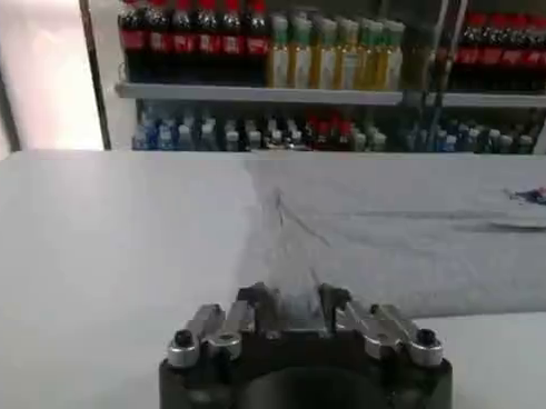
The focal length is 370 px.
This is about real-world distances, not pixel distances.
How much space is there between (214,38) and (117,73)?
31.1cm

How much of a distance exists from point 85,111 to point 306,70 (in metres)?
1.169

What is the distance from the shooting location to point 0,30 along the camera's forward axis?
1515mm

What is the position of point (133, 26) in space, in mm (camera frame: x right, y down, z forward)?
(-370, -475, 976)

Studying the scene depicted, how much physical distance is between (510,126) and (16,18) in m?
1.961

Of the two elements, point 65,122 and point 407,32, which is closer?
point 407,32

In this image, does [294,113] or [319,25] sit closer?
[319,25]

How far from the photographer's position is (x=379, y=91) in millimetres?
1163

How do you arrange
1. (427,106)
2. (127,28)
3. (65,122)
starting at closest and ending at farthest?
(127,28) < (427,106) < (65,122)

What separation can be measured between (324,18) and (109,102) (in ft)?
2.245

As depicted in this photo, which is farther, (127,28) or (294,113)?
(294,113)

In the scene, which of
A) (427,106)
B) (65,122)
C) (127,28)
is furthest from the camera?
(65,122)

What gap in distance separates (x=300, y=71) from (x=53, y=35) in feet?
3.797

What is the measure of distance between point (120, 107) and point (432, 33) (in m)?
0.939

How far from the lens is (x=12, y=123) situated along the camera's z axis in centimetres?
169.4

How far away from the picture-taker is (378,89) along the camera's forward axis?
116.3 centimetres

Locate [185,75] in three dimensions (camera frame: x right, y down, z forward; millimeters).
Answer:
(-252, -371, 1054)

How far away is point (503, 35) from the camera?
1.063 m

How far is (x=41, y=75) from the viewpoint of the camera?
161.8cm

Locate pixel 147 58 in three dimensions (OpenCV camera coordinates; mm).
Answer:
(-351, -408, 1023)

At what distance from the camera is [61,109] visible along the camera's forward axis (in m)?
1.704

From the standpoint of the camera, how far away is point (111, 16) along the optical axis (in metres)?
1.024

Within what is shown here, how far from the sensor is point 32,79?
1.621 meters
